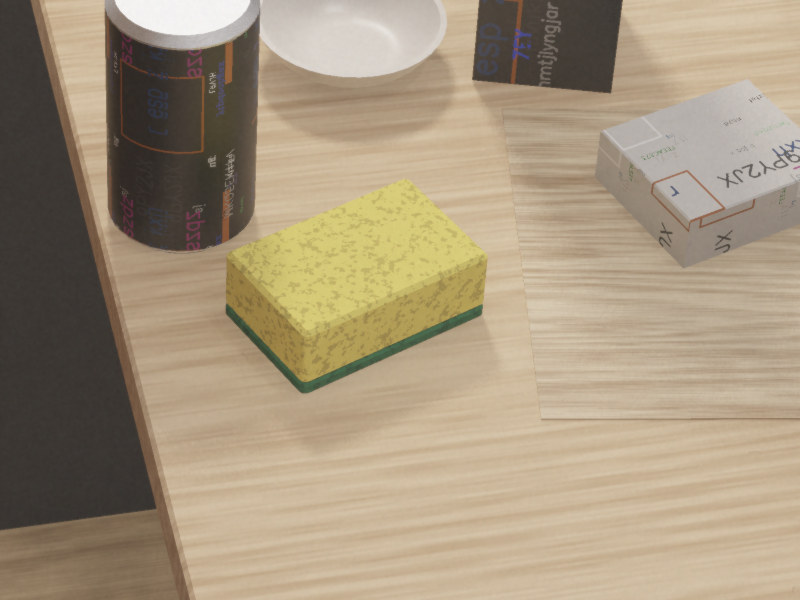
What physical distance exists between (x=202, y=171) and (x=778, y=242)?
0.869 ft

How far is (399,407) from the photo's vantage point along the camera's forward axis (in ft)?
4.268

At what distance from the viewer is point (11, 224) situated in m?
1.996

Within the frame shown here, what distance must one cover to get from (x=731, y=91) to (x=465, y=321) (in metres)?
0.183

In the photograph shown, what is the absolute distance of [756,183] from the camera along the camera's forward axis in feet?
4.512

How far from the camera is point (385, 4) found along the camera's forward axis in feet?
4.891

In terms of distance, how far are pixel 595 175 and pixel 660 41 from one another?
113mm

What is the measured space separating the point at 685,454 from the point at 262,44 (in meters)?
0.325

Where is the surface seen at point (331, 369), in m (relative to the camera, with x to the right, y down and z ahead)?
(-0.029, 0.029, 1.303)

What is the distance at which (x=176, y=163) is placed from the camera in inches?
52.15

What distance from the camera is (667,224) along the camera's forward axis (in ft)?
4.503

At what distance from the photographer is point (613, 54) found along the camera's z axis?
1.448 metres

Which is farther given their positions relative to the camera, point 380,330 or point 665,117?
point 665,117

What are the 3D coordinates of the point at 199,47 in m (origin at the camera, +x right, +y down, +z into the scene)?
(-0.084, -0.105, 1.284)

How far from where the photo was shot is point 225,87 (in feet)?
4.281

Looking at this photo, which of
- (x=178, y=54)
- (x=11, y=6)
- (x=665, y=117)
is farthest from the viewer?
(x=11, y=6)

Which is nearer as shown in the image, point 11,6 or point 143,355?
point 143,355
